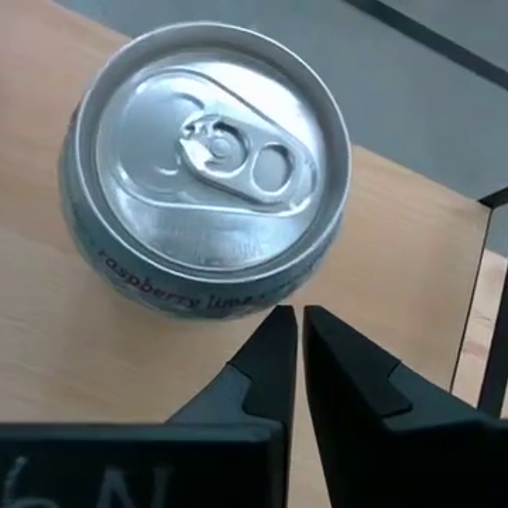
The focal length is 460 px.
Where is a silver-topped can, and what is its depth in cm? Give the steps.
Pixel: (205, 161)
Endpoints: (70, 125), (341, 215)
Size in pixels = sqrt((341 - 70)^2 + (215 - 125)^2) = 286 px
Physical size: about 6.5 cm
Depth = focal length * physical size / size in pixels = 460 * 6.5 / 286 = 10.5 cm
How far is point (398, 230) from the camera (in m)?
0.238
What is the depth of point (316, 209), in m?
0.113
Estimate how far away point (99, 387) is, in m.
0.189
